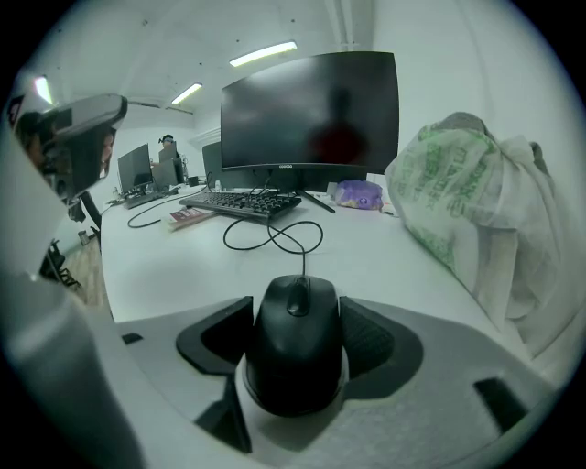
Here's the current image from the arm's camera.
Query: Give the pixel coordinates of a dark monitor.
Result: x=311, y=111
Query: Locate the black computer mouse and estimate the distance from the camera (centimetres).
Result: x=295, y=353, 6.2 centimeters
